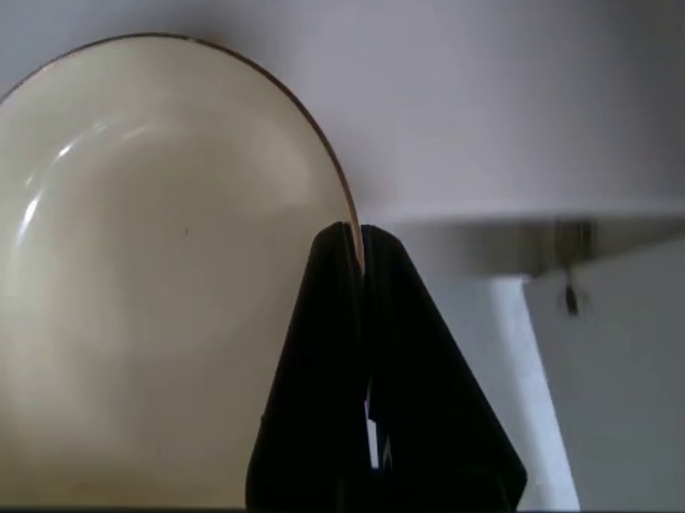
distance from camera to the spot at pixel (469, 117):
24.6 cm
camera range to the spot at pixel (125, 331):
17.2 cm
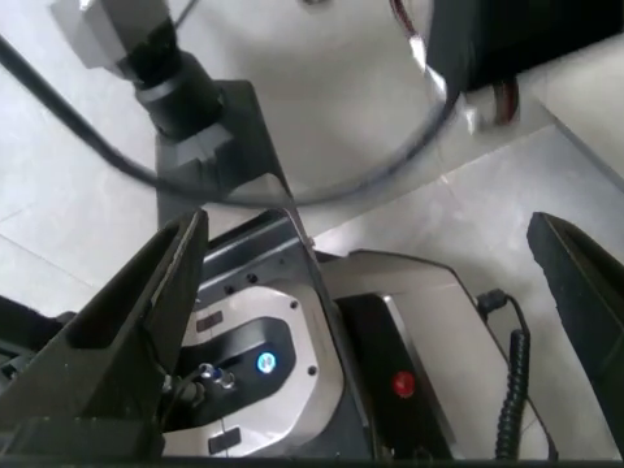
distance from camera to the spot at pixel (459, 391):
49.5 cm
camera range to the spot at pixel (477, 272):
79.6 cm
